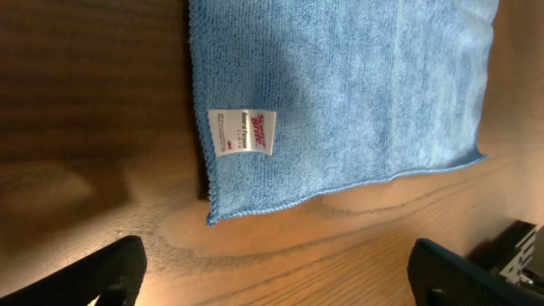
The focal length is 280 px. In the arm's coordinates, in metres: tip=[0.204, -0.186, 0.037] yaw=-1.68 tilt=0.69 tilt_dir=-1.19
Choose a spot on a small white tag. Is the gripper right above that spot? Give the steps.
Small white tag: at (242, 127)
Spot straight below the gripper: (223, 217)
Offset right in the image ≈ 0.015 m
Offset up in the image ≈ 0.040 m
Image right, in the arm's axes = (cos(yaw), sin(yaw)) = (cos(-1.68), sin(-1.68)) = (-0.109, -0.994)
Image up, in the arm's axes = (-sin(yaw), cos(yaw)) = (0.994, -0.109)
Move = offset right · image right + offset up · image up = 0.015 · (-0.109, -0.994) + 0.040 · (0.994, -0.109) = (0.038, -0.019) m
New position = tip + move = (0.204, -0.186) + (0.038, -0.019) = (0.242, -0.205) m
Length of the move = √(0.038² + (-0.019)²) = 0.042 m
Lined up (within 0.02 m)? 0.042 ≥ 0.02, so no
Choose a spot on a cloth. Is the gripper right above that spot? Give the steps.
Cloth: at (365, 68)
Spot straight below the gripper: (223, 217)
Offset right in the image ≈ 0.102 m
Offset up in the image ≈ 0.076 m
Image right, in the arm's axes = (cos(yaw), sin(yaw)) = (cos(-1.68), sin(-1.68)) = (-0.109, -0.994)
Image up, in the arm's axes = (-sin(yaw), cos(yaw)) = (0.994, -0.109)
Move = offset right · image right + offset up · image up = 0.102 · (-0.109, -0.994) + 0.076 · (0.994, -0.109) = (0.064, -0.110) m
New position = tip + move = (0.204, -0.186) + (0.064, -0.110) = (0.268, -0.296) m
Length of the move = √(0.064² + (-0.110)²) = 0.127 m
Lined up (within 0.02 m)? 0.127 ≥ 0.02, so no
